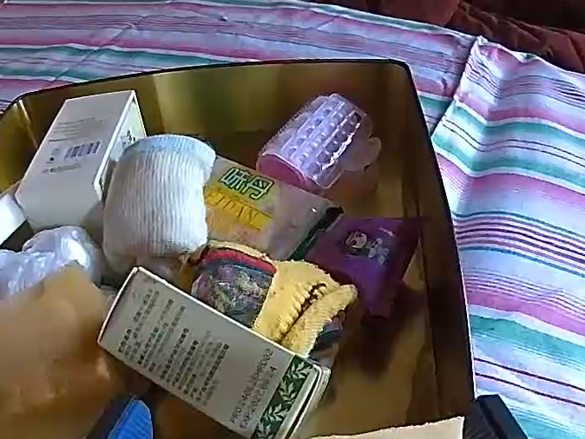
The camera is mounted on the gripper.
Q1. In this wrist-camera shot, is the white carton near column 223, row 369 to the right or the left of the purple packet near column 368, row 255?
A1. left

Q2. Which way in the image, up or down, should the robot move the white carton near column 223, row 369 to put it at the purple packet?
A2. up

Q3. Does the white carton near column 223, row 369 come in wider than 1 cm? (yes/no)
A3. yes

